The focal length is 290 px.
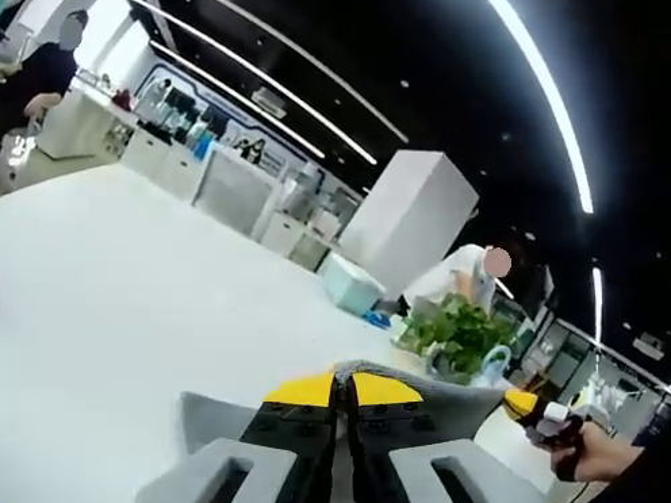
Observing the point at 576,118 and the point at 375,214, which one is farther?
the point at 375,214

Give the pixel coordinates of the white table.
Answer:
[110, 321]

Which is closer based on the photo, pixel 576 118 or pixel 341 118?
pixel 576 118

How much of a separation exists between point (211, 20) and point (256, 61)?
1.21m

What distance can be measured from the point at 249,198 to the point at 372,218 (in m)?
3.01

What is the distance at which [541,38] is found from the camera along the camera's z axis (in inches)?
42.27

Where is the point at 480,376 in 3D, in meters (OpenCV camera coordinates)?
(0.452, 0.400, 0.758)

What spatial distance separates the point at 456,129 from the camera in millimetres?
3038

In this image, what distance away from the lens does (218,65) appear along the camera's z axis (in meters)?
4.81

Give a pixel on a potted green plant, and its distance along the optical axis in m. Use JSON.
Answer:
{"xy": [455, 337], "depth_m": 0.833}

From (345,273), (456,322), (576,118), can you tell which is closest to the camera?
(456,322)

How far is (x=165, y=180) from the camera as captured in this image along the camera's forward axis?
2.26 m

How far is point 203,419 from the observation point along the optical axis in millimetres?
235

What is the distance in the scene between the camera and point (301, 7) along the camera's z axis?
2.37 metres

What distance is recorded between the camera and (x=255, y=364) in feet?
1.29

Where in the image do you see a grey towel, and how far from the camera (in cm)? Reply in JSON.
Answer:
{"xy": [209, 415], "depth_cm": 24.5}

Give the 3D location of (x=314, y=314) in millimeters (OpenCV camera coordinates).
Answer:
(-58, 172, 771)

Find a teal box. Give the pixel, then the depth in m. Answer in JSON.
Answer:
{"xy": [353, 281], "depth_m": 0.982}

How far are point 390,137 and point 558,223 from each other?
115.85 inches

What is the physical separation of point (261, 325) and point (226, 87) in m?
6.20

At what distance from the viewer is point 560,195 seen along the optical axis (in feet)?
8.48
